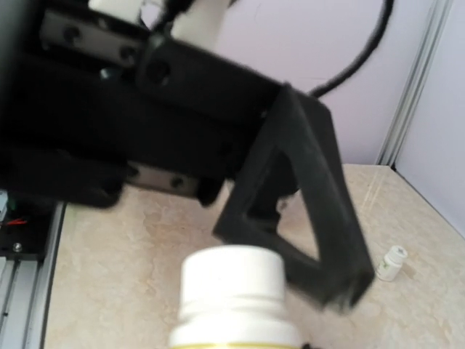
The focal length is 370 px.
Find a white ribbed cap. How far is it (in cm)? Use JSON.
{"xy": [225, 272], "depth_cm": 8.7}
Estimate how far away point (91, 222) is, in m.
0.52
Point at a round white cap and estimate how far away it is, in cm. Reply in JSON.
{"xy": [397, 254], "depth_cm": 48.7}
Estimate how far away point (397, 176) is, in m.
0.82
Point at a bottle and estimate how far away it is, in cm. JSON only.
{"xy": [389, 267], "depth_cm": 49.5}
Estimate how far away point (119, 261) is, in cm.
46.3
